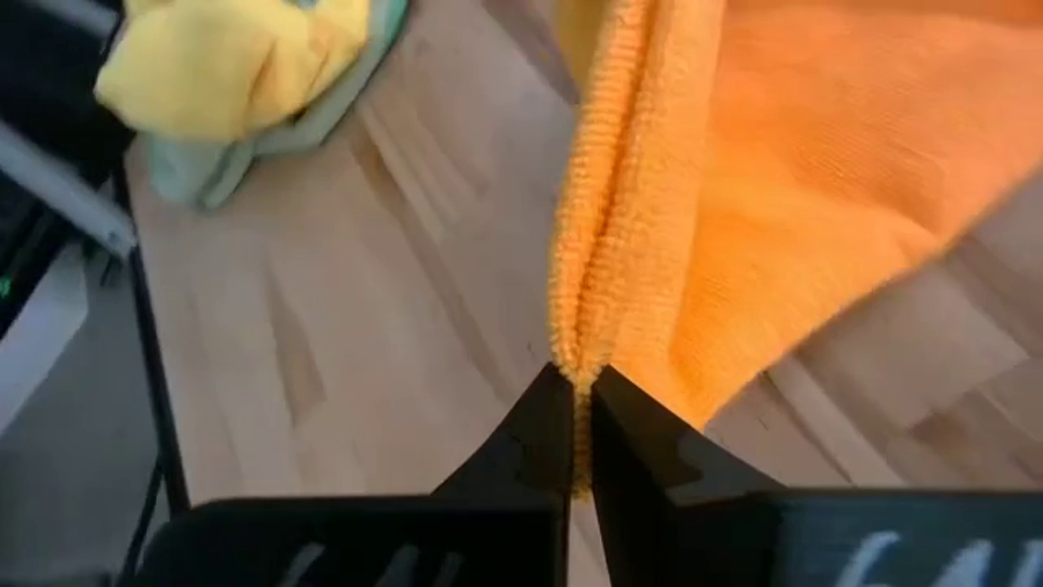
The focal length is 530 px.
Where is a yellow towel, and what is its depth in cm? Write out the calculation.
Location: (219, 66)
Endpoints: (103, 70), (344, 70)
Size in the image = 344 − 103 = 241 px
True size ≈ 12.2 cm
Distance from the camera = focal length × true size / size in the image = 530 × 12.2 / 241 = 26.8 cm
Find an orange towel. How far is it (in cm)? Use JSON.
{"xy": [809, 131], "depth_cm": 16.4}
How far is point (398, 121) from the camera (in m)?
0.278
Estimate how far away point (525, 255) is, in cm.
22.0
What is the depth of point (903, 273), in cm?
14.9
